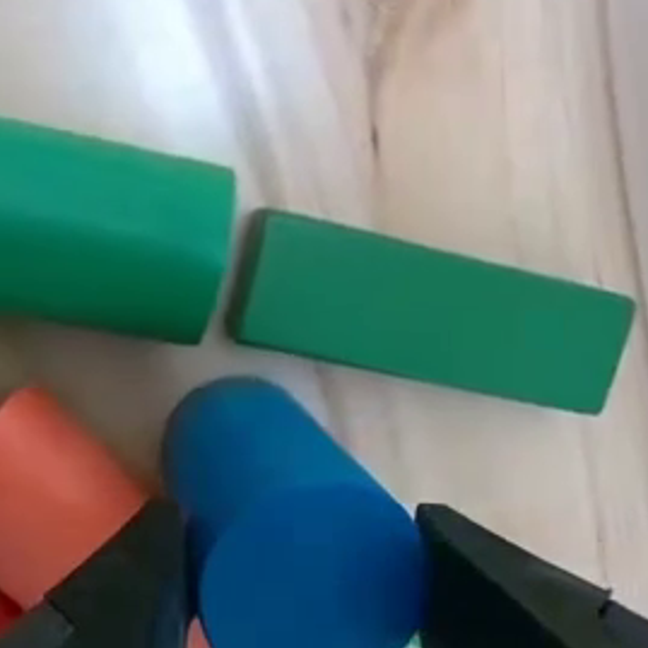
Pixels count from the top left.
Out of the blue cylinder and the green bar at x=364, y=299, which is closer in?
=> The blue cylinder
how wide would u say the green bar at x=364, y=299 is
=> 2.3 centimeters
